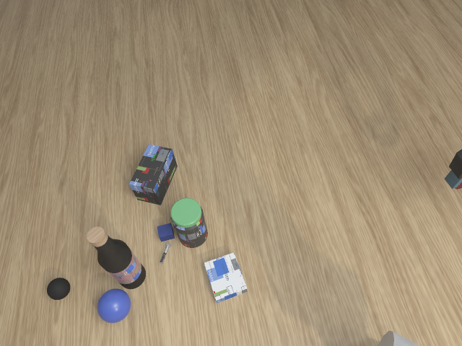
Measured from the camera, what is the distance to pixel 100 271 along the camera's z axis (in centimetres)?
80.8

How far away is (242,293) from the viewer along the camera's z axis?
763 millimetres

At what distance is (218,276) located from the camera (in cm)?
76.2

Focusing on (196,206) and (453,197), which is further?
(453,197)

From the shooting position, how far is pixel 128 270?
27.69 inches

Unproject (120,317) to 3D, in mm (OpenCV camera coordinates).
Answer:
(-221, 288, 711)

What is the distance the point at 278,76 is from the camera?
113.0 cm

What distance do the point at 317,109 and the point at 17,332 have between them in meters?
0.923

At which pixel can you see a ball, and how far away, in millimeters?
(114, 305), 703 millimeters

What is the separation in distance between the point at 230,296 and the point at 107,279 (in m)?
0.280

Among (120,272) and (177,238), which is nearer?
(120,272)

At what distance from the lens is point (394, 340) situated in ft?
1.614

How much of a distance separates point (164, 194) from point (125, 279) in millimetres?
246

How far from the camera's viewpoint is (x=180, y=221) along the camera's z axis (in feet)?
2.392

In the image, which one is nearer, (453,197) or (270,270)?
(270,270)

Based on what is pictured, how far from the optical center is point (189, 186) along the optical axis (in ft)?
3.022

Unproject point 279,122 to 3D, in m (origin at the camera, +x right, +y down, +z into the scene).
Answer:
(0.138, -0.144, 1.025)

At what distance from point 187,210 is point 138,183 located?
0.552 ft
